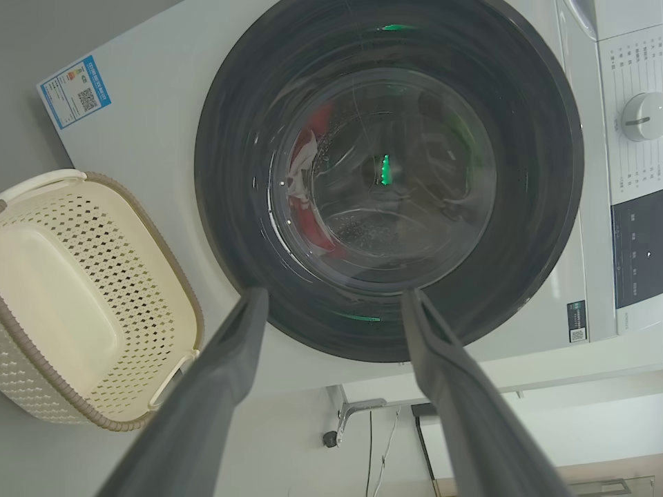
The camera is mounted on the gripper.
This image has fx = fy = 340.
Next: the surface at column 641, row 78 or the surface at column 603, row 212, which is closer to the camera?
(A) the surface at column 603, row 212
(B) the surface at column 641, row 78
(B) the surface at column 641, row 78
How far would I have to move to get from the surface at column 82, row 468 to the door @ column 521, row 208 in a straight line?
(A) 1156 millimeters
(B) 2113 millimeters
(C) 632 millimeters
(C) 632 millimeters
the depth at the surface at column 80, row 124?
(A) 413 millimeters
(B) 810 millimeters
(A) 413 millimeters
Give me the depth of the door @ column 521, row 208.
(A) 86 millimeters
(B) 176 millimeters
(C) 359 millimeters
(C) 359 millimeters
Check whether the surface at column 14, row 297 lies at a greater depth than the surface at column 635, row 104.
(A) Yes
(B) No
(A) Yes
